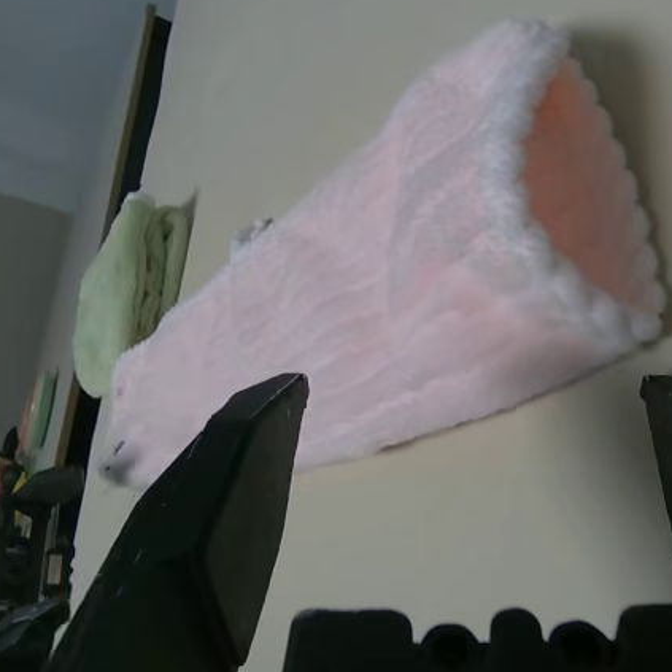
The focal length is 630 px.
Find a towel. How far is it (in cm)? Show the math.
Position in the image: (131, 285)
Edges: (79, 379), (174, 206)
Span in the image = sqrt((174 - 79)^2 + (379 - 206)^2) = 197 px
Actual span ≈ 17.9 cm
Depth = focal length * actual span / span in the image = 630 * 17.9 / 197 = 57.2 cm
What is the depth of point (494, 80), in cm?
15.6
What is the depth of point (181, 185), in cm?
65.0
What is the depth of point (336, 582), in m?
0.239
